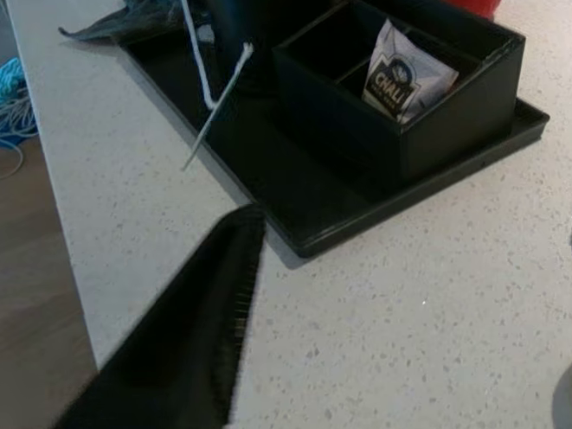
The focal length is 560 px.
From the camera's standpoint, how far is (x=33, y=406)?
131.7 cm

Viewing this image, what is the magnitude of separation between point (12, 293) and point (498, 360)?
5.004 feet

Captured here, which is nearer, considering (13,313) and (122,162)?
(122,162)

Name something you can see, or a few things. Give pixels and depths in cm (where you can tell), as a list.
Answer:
- CHALI sachet (405, 79): 39.1 cm
- thin white string (199, 61)
- tray (308, 217): 40.4 cm
- black organizer (429, 131): 37.7 cm

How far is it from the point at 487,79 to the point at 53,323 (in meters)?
1.359

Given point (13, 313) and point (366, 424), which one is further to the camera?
point (13, 313)

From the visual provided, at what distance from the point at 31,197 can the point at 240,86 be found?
1523mm

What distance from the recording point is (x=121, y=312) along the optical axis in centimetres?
36.8

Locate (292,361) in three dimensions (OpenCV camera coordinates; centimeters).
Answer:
(0.5, 8.5, 32.5)

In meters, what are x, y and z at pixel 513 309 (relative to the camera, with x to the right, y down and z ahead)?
(0.140, 0.058, 0.325)

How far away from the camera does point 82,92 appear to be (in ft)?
1.918

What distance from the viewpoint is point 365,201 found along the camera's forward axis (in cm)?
40.5

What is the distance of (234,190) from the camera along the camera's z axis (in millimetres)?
443

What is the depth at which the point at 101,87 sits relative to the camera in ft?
1.925

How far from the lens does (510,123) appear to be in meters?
0.428

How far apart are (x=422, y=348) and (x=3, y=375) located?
4.356ft

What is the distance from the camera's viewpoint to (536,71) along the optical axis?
1.699ft

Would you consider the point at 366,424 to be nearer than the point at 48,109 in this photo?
Yes
